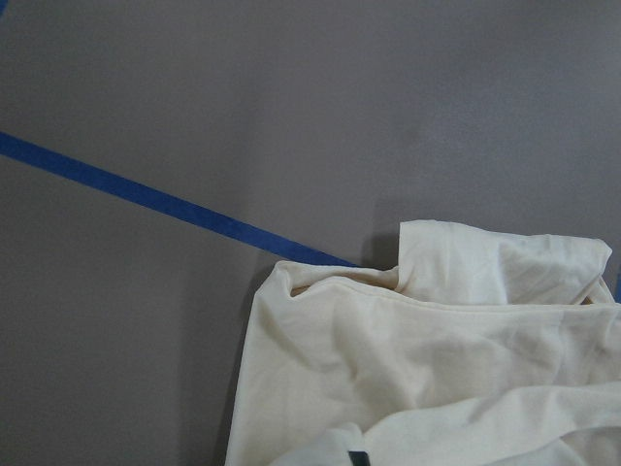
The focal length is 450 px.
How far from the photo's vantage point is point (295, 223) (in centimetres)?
24.6

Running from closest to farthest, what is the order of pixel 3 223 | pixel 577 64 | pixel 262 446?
pixel 3 223 < pixel 262 446 < pixel 577 64

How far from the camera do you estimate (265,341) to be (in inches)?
9.07

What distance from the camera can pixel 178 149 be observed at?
0.760 feet

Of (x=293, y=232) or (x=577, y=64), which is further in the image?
(x=577, y=64)

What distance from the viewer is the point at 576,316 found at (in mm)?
266

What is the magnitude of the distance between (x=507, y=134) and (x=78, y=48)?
0.812 feet

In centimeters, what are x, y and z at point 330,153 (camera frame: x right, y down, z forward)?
(1.1, -4.6, 25.3)

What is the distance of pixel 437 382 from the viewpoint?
0.803ft

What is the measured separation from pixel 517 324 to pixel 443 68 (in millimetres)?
156

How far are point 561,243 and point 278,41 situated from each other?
20.0 cm

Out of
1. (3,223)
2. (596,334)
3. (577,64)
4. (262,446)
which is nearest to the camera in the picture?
(3,223)

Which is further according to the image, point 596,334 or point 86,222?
point 596,334

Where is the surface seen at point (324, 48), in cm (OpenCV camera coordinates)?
(0.8, -10.6, 25.5)

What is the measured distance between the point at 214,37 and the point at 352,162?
0.100 metres

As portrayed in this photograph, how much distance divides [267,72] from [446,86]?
0.110m

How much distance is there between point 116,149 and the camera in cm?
22.4

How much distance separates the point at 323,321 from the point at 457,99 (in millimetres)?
158

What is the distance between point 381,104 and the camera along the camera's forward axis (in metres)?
0.262

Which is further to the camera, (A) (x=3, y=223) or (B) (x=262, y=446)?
(B) (x=262, y=446)

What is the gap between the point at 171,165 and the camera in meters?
0.230

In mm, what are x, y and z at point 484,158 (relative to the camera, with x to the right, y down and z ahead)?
(107, -47, 278)

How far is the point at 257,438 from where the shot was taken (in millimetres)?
230
